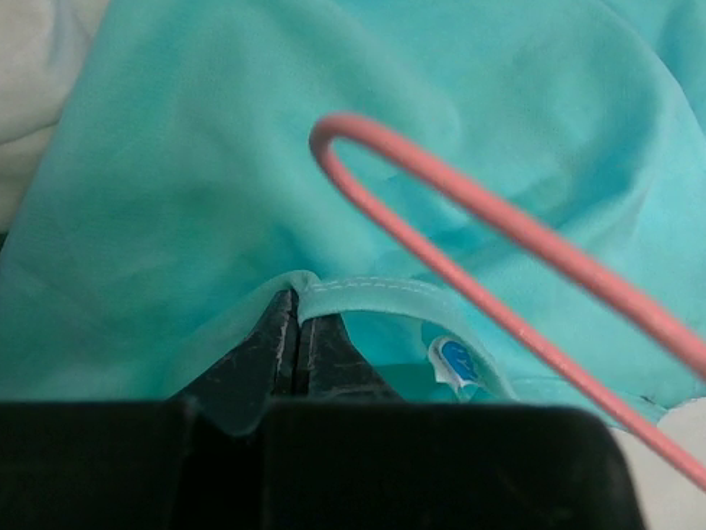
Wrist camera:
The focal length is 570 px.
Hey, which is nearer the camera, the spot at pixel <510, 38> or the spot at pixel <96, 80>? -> spot at pixel <96, 80>
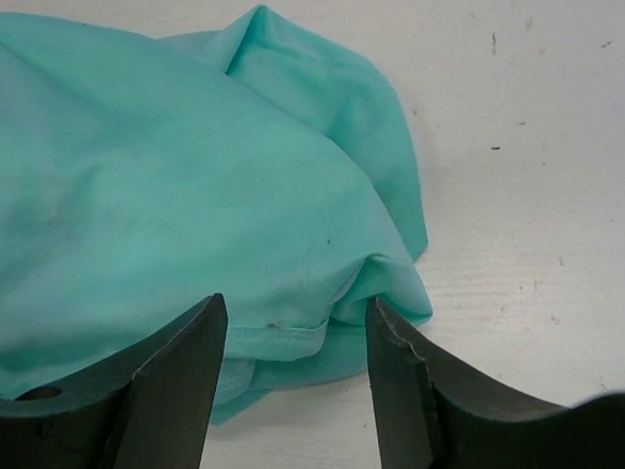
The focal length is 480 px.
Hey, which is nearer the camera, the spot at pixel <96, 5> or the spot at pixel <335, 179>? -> spot at pixel <335, 179>
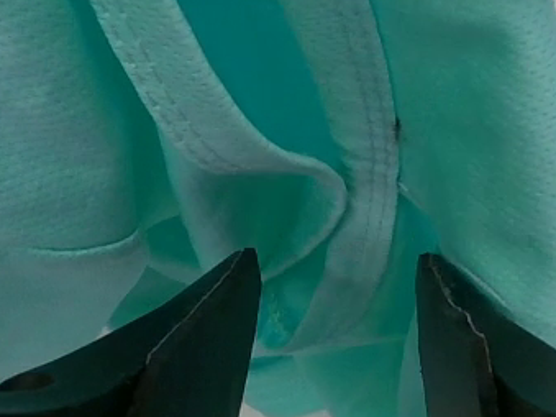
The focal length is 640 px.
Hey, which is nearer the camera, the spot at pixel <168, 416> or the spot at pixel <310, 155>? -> spot at pixel <168, 416>
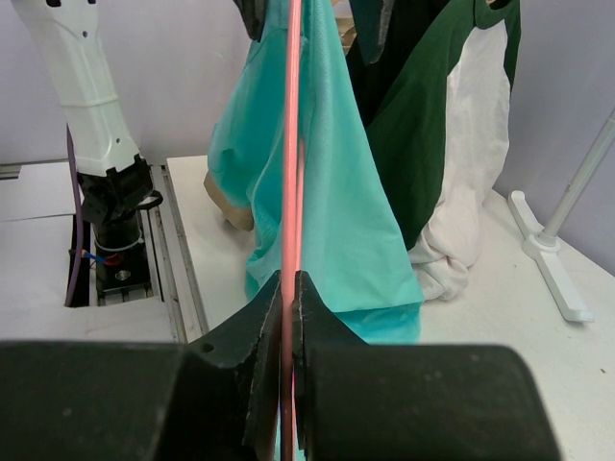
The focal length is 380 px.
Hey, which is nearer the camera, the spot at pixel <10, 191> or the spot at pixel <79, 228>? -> spot at pixel <79, 228>
